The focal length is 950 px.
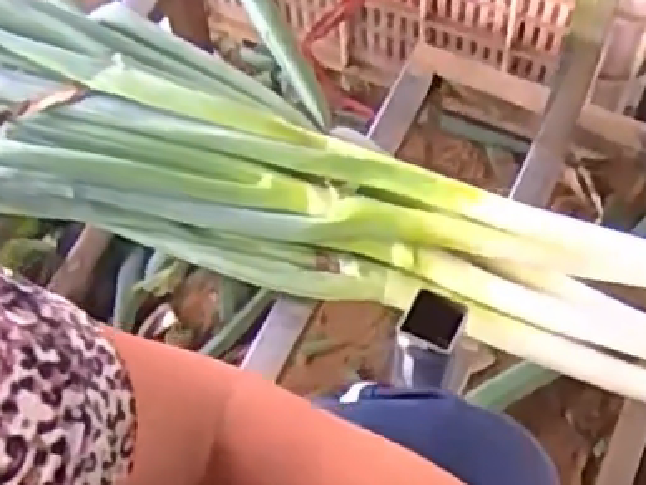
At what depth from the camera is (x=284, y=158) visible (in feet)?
2.14

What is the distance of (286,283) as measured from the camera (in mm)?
656

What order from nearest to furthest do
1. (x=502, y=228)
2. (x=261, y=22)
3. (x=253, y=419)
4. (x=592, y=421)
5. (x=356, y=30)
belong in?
(x=253, y=419) < (x=502, y=228) < (x=261, y=22) < (x=592, y=421) < (x=356, y=30)

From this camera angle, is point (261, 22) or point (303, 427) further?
point (261, 22)

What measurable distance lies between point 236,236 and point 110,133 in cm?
11.2

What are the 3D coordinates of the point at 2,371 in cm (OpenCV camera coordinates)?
(-8.1, 3.3, 25.1)

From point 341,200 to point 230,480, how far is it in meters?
0.36

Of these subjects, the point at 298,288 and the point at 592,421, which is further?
the point at 592,421

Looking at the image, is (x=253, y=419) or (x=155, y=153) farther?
(x=155, y=153)

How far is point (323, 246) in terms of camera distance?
65.9cm

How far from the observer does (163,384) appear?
31.4 centimetres

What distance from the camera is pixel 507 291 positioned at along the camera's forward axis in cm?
64.8

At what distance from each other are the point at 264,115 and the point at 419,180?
0.12m

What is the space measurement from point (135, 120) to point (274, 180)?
0.347ft

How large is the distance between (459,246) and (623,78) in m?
0.31

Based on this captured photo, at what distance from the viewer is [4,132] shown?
0.69 m

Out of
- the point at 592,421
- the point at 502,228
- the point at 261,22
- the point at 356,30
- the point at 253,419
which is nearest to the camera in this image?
the point at 253,419

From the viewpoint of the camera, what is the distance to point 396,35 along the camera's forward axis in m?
0.94

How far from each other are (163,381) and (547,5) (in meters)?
0.59

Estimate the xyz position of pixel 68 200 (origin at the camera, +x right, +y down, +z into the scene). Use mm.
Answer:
(-173, -29, 674)

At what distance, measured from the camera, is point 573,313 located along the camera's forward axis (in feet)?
2.12

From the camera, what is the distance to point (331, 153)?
0.65 metres

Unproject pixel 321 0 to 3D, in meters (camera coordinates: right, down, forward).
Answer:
(0.000, -0.231, 0.921)
